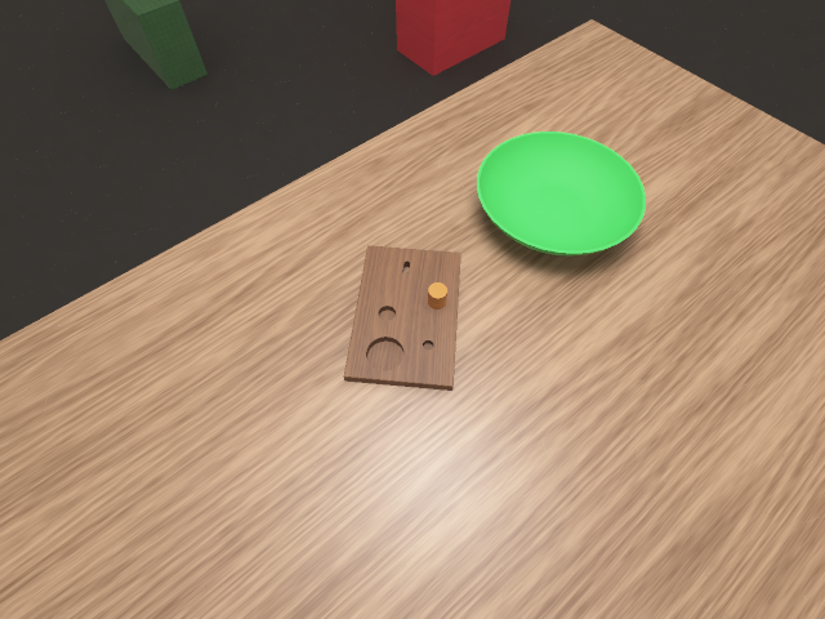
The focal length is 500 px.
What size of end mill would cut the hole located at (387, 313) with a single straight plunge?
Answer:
about 16 millimetres
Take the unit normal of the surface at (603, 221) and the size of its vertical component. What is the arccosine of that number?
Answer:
about 29 degrees
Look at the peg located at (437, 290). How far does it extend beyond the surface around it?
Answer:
about 19 millimetres
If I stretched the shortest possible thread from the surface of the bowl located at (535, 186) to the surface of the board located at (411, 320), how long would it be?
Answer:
about 43 millimetres
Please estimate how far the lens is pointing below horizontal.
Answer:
about 59 degrees
